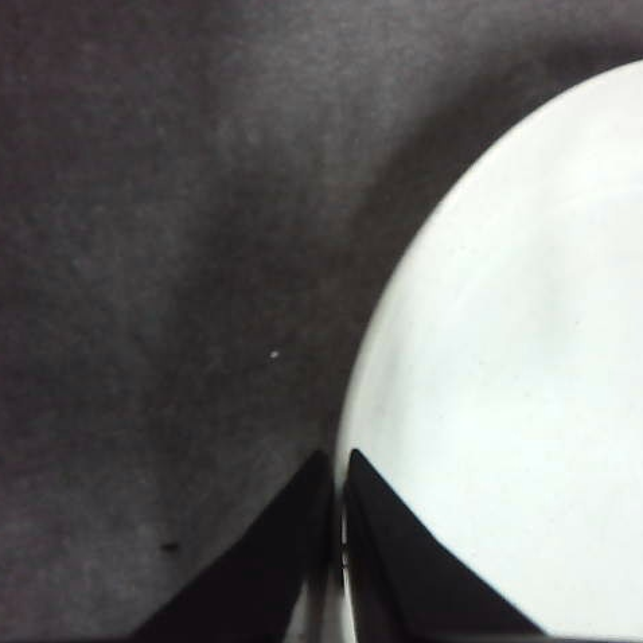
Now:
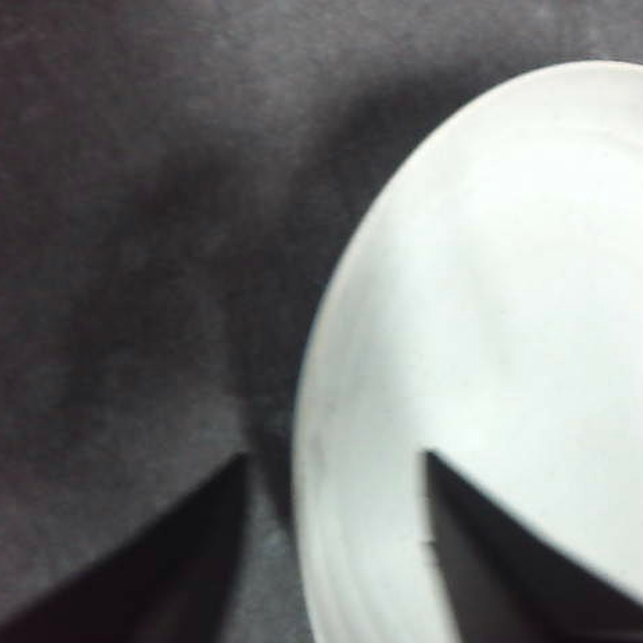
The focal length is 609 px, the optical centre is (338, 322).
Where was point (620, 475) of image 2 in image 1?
out of view
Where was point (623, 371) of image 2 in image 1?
out of view
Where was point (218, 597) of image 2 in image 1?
on the gripper
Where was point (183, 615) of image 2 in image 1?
on the gripper
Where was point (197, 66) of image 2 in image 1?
out of view
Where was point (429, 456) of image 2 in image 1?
on the gripper
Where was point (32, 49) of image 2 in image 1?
out of view
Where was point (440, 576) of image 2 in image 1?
on the gripper
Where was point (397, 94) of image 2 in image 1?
out of view
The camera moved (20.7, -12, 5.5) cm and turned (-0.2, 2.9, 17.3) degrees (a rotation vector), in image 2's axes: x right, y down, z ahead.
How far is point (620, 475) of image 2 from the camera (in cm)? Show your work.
In image 1: out of view, so can't triangulate
Depth ≈ 19.3 cm
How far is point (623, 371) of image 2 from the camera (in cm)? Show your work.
In image 1: out of view, so can't triangulate
Depth ≈ 19.5 cm
